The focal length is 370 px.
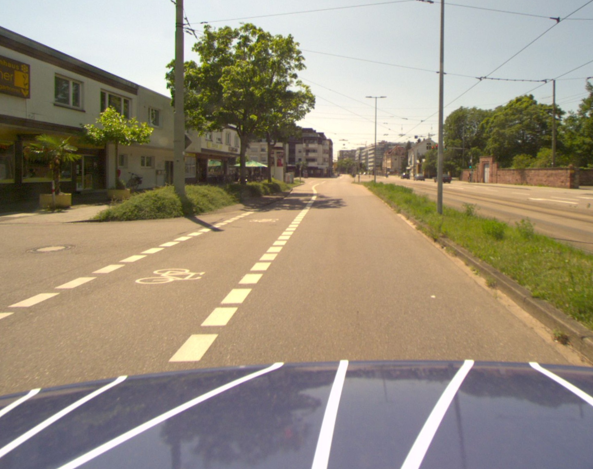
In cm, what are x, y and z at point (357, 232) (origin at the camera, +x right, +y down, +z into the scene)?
(169, -7, 979)

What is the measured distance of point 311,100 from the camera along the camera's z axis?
21.2 meters

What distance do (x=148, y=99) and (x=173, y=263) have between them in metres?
21.0

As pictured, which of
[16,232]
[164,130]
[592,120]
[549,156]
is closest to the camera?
[16,232]

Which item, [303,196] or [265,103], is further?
[303,196]

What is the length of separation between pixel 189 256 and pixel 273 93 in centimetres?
1397

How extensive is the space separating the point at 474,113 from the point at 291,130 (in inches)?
1935

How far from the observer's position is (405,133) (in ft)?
118

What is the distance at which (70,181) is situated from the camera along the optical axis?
22085 mm

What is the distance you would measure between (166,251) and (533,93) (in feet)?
227

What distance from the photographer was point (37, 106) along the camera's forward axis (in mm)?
16840

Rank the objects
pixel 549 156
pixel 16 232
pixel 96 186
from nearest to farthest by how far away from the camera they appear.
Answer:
pixel 16 232
pixel 96 186
pixel 549 156

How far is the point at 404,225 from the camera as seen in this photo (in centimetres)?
1081

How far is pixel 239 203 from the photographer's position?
63.1 ft

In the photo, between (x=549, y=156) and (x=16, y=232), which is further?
(x=549, y=156)

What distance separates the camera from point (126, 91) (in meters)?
22.7

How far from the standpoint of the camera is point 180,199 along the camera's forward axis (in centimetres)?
1492

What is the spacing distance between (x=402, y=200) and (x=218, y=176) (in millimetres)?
28866

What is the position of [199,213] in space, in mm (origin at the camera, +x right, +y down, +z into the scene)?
(-3582, -875, 14836)

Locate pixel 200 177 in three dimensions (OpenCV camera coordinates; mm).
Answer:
(-9542, -5945, 39058)

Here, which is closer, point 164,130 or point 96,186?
point 96,186

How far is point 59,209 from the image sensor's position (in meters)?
15.3

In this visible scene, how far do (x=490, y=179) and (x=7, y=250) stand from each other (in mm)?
51463
